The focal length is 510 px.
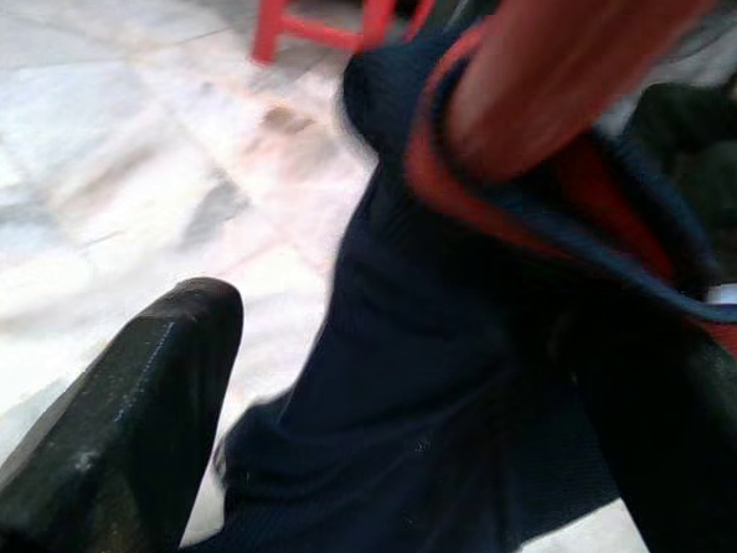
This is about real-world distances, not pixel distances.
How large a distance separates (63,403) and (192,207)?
100.1 cm

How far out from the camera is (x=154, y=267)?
0.910 m

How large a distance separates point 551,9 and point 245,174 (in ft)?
3.496

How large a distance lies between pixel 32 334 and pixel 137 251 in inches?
8.47

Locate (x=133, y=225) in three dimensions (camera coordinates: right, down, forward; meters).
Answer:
(-0.442, -0.097, 0.944)

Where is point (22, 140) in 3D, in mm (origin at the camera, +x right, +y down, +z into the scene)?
(-681, -268, 984)

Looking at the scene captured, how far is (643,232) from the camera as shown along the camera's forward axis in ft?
0.217

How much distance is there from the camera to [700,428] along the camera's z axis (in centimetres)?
6.3

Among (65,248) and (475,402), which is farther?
(65,248)

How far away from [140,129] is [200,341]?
1.144m

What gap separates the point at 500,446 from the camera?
0.105m

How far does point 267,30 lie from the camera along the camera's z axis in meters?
1.225

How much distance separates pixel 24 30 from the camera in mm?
1145

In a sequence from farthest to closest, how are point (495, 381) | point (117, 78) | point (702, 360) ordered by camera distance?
point (117, 78)
point (495, 381)
point (702, 360)

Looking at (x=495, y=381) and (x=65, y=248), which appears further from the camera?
(x=65, y=248)

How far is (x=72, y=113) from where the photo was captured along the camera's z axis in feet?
3.439

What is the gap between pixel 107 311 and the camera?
0.847 m

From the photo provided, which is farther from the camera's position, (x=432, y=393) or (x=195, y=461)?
(x=432, y=393)

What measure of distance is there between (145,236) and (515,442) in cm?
95.3

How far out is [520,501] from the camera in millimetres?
110

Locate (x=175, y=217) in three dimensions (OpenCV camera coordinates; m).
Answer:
(-0.375, -0.115, 0.976)

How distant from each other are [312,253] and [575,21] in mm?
960

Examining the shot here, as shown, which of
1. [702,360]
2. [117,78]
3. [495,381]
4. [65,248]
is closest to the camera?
[702,360]
